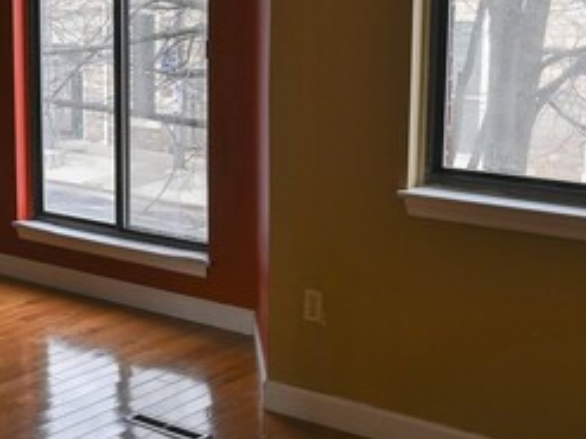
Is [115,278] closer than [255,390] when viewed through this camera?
No

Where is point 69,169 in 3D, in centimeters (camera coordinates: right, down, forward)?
(-112, -25, 520)

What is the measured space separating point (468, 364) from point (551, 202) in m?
0.57

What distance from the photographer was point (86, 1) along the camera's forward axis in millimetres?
4928

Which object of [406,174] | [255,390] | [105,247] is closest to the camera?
[406,174]

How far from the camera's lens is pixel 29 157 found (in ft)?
17.3

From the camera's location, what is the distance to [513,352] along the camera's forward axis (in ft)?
10.7

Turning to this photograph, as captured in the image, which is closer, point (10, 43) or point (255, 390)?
point (255, 390)

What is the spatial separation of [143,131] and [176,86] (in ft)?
1.03

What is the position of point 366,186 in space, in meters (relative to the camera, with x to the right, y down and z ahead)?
(0.23, -0.11, 3.45)

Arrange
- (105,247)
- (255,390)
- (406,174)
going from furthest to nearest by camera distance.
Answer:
(105,247) → (255,390) → (406,174)

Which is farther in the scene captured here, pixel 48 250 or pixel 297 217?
pixel 48 250

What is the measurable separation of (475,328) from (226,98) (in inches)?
63.9

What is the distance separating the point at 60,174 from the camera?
5235 millimetres

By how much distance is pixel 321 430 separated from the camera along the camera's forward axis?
3645mm

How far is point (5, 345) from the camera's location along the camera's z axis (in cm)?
437

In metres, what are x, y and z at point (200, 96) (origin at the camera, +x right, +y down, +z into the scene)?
(-0.41, -0.55, 4.64)

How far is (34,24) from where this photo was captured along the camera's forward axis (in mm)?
5116

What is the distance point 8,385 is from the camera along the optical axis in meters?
3.93

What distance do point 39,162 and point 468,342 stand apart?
2738mm

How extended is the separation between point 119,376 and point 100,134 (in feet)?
4.66

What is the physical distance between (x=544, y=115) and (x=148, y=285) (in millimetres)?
2262

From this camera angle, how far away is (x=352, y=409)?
11.9ft
